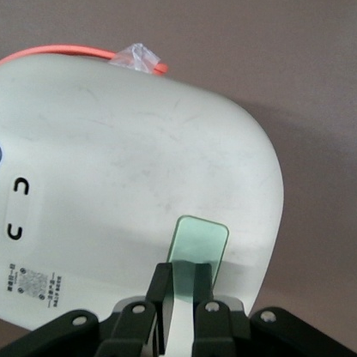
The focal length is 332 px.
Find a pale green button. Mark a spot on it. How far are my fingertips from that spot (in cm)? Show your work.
Where the fingertips would meet: pixel (186, 273), depth: about 15.5 cm
Pale green button: pixel (201, 250), depth: about 16.1 cm
Forward = object depth - fingertip depth = 16.1 - 15.5 = 0.6 cm
Right of the fingertips: about 0.7 cm
Down from the fingertips: about -1.0 cm
Distance = sqrt(forward^2 + right^2 + down^2) = sqrt(0.6^2 + 0.7^2 + (-1.0)^2) = 1.4 cm
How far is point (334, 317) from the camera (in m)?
0.353
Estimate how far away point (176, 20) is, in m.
0.324
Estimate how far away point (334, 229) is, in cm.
33.9
